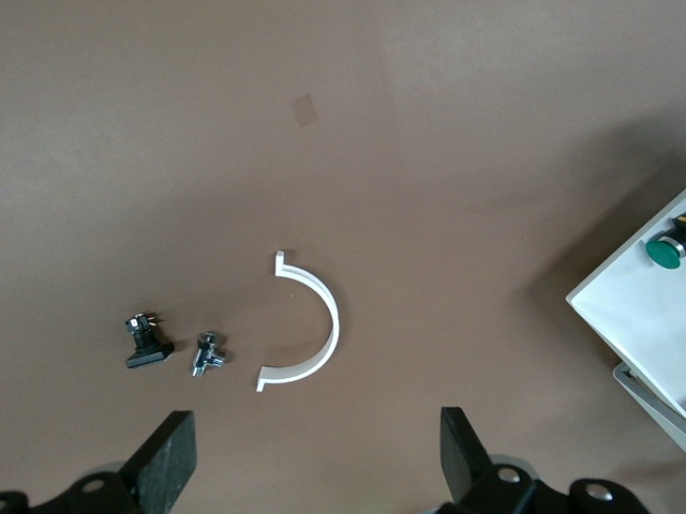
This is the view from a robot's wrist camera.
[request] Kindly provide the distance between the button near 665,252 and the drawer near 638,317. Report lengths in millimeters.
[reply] 130
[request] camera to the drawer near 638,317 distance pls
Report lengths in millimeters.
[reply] 535
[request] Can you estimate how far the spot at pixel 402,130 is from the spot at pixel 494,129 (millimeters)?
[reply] 109
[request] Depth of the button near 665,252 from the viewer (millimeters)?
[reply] 441
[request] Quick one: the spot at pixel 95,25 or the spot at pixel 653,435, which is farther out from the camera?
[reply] spot at pixel 653,435
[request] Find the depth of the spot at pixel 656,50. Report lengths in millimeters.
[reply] 467
